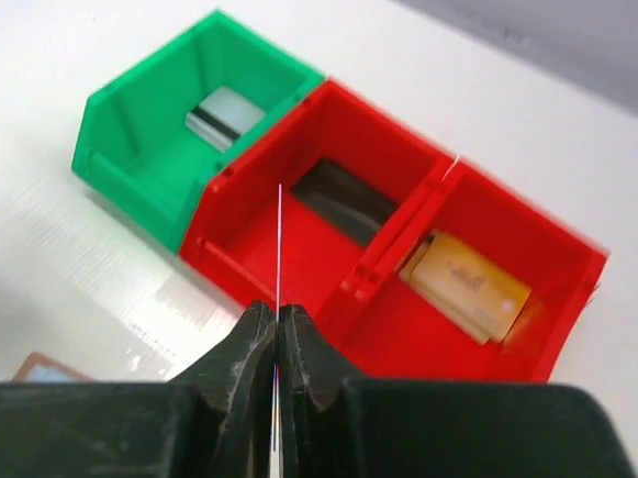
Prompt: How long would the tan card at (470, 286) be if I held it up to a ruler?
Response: A ruler laid along the tan card at (470, 286) would read about 8.3 centimetres.

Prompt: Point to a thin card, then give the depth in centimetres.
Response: (279, 242), 34.8 centimetres

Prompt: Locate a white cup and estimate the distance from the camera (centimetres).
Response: I can't spot any white cup.

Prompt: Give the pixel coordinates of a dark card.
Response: (344, 200)

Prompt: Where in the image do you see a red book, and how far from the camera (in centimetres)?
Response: I can't spot any red book.

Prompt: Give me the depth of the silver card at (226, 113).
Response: The picture puts the silver card at (226, 113) at a depth of 40.1 centimetres.

